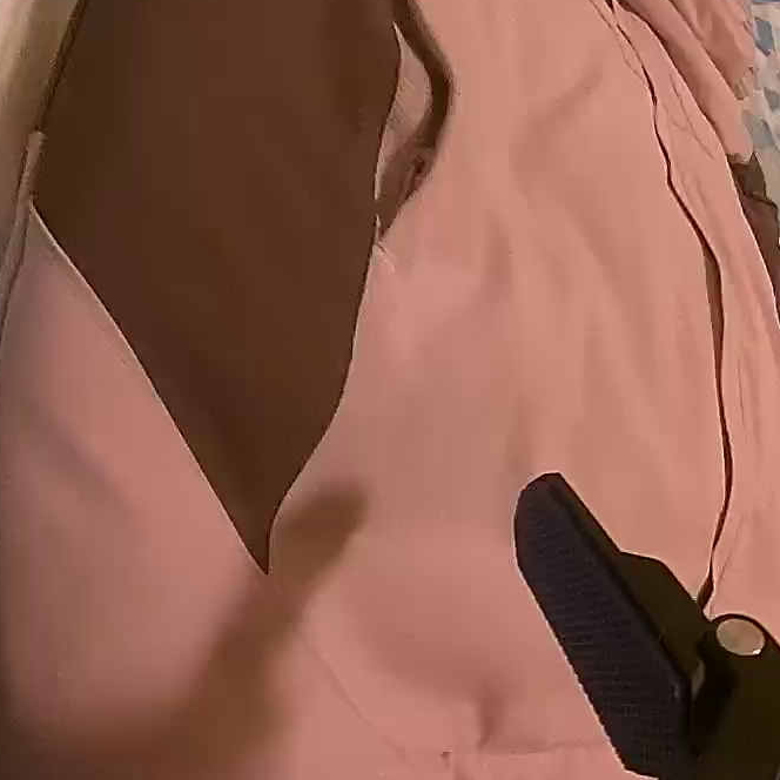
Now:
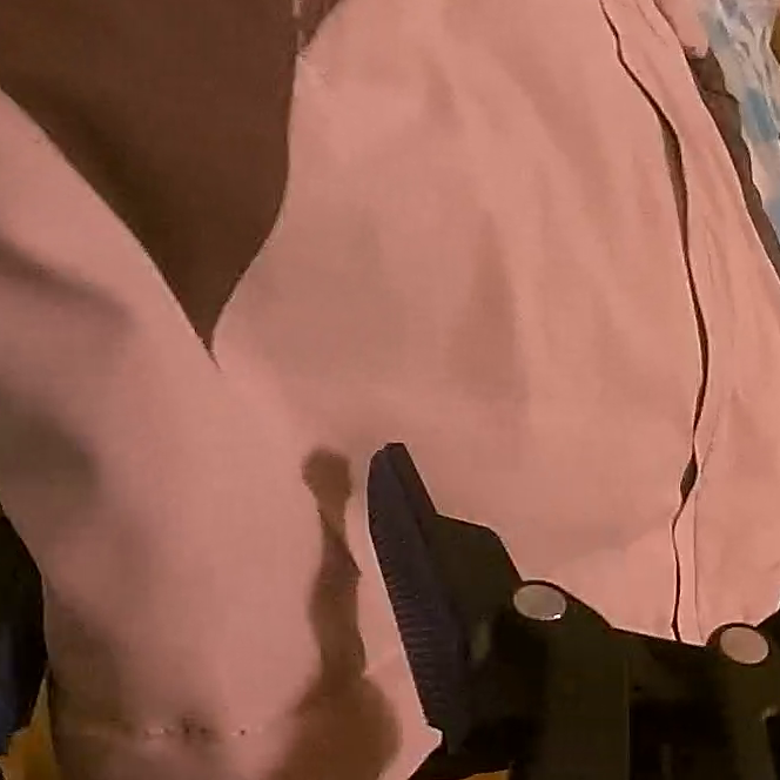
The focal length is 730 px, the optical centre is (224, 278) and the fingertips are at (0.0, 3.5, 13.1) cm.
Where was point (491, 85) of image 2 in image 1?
[549, 232]
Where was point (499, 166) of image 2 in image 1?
[550, 321]
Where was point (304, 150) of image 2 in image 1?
[367, 344]
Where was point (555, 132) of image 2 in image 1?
[611, 275]
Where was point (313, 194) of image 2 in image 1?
[369, 386]
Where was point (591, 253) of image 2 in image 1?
[633, 396]
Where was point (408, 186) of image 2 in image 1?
[459, 362]
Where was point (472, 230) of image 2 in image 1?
[516, 396]
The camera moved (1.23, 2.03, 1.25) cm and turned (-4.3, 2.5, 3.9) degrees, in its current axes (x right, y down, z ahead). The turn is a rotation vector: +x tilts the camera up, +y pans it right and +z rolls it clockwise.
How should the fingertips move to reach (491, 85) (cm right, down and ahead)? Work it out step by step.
Same point in image 1: (549, 232)
Lens distortion: too large to triangulate
Estimated depth ≈ 18.8 cm
Right of the camera ≈ 7.4 cm
Down from the camera ≈ -5.4 cm
From the fingertips = (right, down, depth) − fingertips = (7.4, -5.4, 18.8) − (0.0, 3.5, 13.1) = (7.4, -8.9, 5.7) cm
Would the fingertips close on that exact spot? no
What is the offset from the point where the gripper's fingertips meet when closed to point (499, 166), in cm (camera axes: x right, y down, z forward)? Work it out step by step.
Same point in image 1: (550, 321)
Lens distortion: too large to triangulate
Estimated depth ≈ 17.6 cm
Right of the camera ≈ 7.0 cm
Down from the camera ≈ -2.9 cm
From the fingertips = (right, down, depth) − fingertips = (7.0, -2.9, 17.6) − (0.0, 3.5, 13.1) = (7.0, -6.4, 4.5) cm
Would the fingertips close on that exact spot? no
